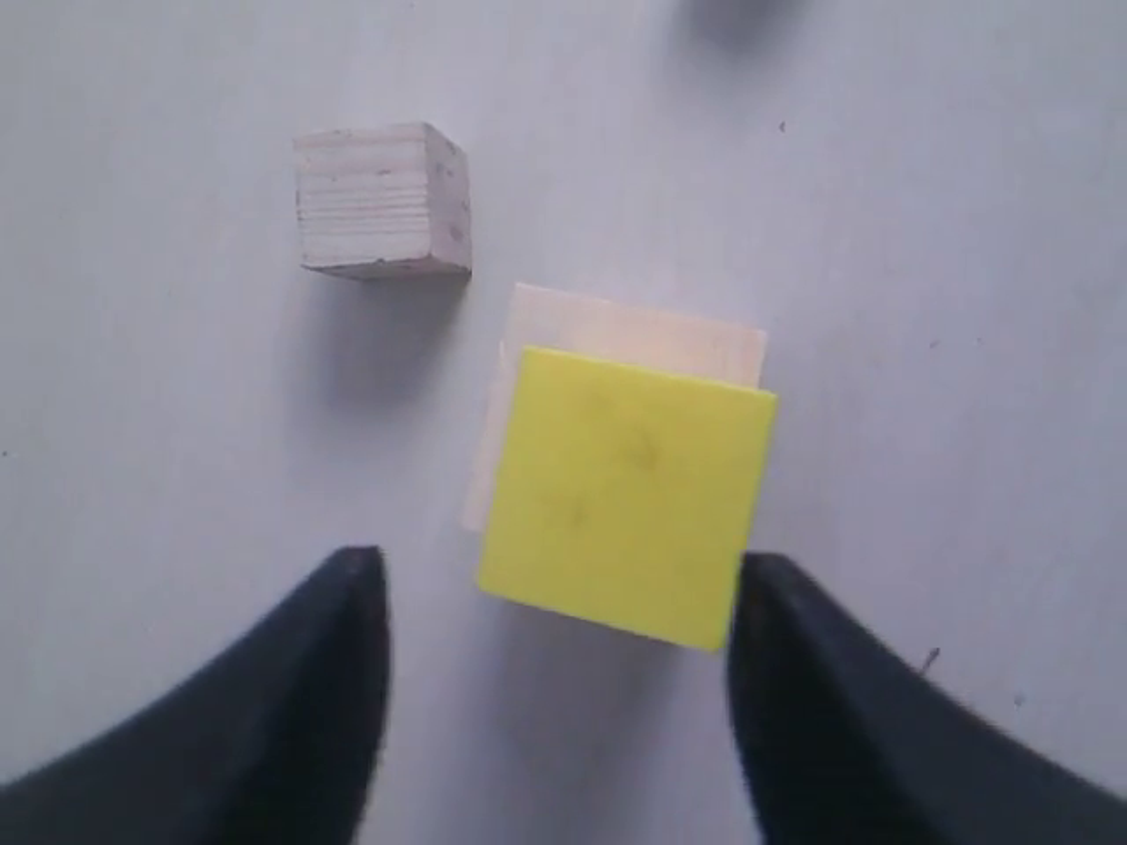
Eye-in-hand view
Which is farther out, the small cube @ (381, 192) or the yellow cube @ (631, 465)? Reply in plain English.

Between the small cube @ (381, 192) and the yellow cube @ (631, 465), the more distant from the lens is the small cube.

